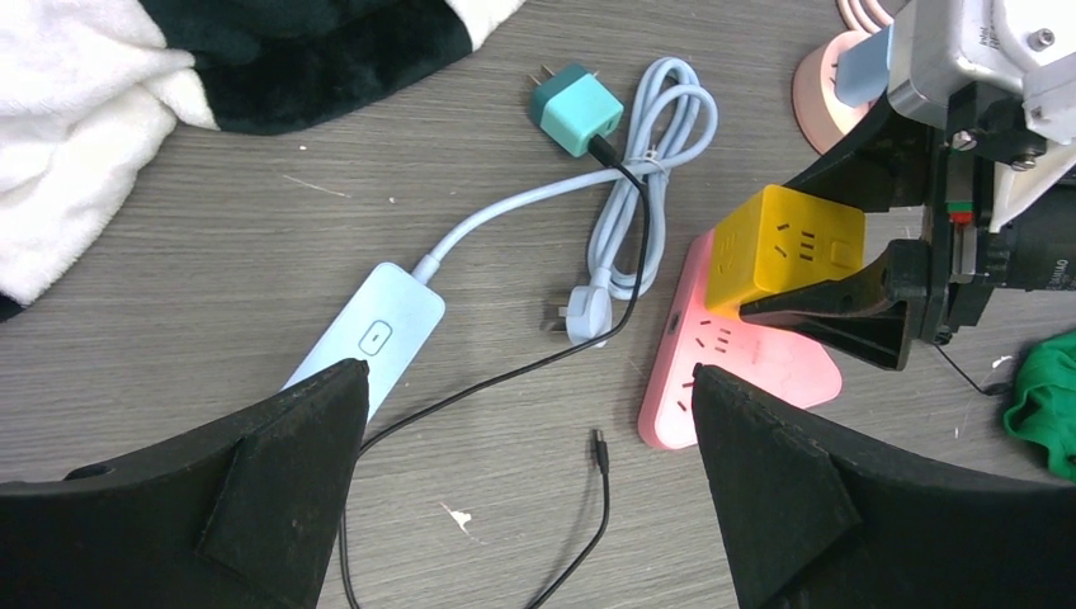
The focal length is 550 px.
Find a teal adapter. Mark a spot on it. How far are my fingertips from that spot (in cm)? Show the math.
Where the fingertips would meet: at (528, 373), depth ≈ 14.9 cm
Teal adapter: at (576, 111), depth ≈ 33.1 cm
Ahead = object depth - fingertip depth = 33.1 - 14.9 = 18.2 cm
Right of the fingertips ≈ 2.6 cm
Down from the fingertips ≈ -13.7 cm
Total distance = √(ahead² + right² + down²) = √(18.2² + 2.6² + (-13.7)²) = 22.9 cm
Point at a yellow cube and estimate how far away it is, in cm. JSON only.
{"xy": [789, 240], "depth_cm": 27.8}
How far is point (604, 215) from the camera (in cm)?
35.4
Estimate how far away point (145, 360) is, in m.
0.271
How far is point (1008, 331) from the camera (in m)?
0.494
